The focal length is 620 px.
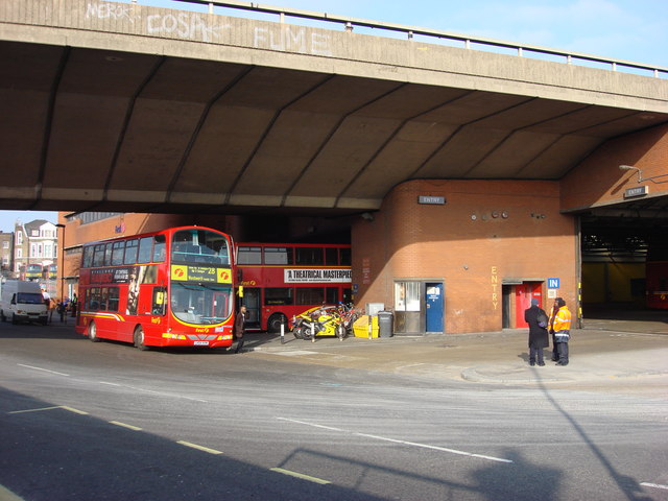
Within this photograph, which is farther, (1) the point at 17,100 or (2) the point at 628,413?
(1) the point at 17,100

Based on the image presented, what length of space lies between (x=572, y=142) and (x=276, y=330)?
1514 centimetres

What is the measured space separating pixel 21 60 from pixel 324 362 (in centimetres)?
1120

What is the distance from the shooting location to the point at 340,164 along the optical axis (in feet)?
77.4

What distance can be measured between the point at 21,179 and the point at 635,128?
2181 centimetres

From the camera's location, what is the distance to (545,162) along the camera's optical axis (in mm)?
25453

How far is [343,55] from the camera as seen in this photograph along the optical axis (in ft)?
55.9

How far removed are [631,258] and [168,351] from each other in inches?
1974

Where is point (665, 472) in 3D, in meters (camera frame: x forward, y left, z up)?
(6.22, -3.35, -2.24)

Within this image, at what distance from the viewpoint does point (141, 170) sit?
21609 millimetres

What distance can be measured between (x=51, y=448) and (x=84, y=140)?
1417 cm

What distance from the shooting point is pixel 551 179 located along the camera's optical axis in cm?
2698

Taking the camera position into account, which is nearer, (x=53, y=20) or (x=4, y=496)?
(x=4, y=496)

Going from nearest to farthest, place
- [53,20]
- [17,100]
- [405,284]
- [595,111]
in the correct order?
[53,20] → [17,100] → [595,111] → [405,284]

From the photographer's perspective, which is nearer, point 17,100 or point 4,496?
point 4,496

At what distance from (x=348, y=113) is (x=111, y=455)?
15330 mm

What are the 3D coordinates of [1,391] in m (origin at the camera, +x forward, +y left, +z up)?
(11.43, 6.16, -2.62)

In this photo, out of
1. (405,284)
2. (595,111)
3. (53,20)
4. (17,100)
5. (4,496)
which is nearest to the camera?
(4,496)

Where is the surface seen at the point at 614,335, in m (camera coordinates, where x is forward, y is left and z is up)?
(23.64, -10.75, -3.26)

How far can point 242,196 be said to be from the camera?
24375mm

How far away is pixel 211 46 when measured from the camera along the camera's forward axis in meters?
15.8

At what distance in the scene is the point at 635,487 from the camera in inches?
225

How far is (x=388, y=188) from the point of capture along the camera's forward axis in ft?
85.5
